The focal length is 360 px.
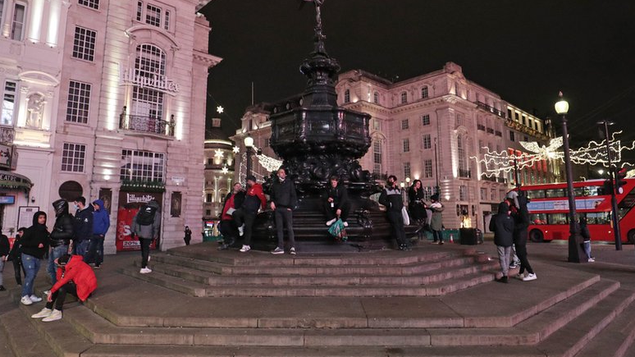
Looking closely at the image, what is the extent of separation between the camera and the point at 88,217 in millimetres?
9303

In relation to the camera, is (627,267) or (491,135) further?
(491,135)

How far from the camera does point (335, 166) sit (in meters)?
9.92

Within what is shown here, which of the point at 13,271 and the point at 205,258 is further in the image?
the point at 13,271

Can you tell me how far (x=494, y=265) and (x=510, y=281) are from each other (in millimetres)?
1011

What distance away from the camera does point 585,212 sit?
2173 centimetres

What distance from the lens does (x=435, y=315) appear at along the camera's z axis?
4.70 metres

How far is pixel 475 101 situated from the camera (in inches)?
1990

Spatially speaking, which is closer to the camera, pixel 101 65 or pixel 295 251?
pixel 295 251

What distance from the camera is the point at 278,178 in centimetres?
806

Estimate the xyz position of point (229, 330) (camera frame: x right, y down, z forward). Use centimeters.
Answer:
(-110, 190, 469)

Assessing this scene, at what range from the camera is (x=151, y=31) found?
23.3 m

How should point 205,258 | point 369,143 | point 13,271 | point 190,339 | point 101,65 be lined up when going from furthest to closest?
point 101,65, point 13,271, point 369,143, point 205,258, point 190,339

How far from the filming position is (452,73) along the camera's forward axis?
4679 centimetres

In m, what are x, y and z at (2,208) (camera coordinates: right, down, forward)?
(-15.58, 1.43, 18.78)

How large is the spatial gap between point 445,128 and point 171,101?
33.7 meters

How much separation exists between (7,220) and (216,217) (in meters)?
40.6

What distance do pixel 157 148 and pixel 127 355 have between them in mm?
21149

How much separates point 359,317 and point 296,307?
102 centimetres

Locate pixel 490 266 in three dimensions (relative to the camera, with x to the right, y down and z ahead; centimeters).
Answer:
(389, 196, 806)

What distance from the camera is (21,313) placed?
6532 mm

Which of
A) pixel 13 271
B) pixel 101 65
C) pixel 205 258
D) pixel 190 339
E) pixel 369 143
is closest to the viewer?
pixel 190 339

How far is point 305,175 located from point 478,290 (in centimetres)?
513
